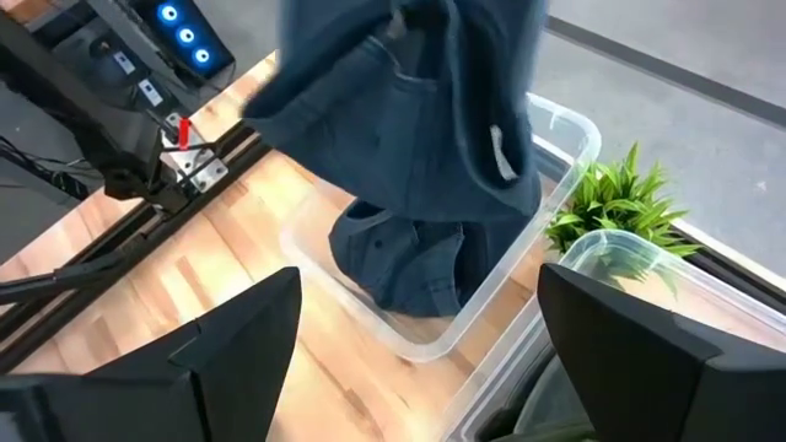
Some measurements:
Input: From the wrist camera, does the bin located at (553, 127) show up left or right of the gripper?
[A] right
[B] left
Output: A
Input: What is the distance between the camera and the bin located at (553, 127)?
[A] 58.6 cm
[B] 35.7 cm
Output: B
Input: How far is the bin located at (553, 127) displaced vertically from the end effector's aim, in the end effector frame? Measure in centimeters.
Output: 0.9 cm up
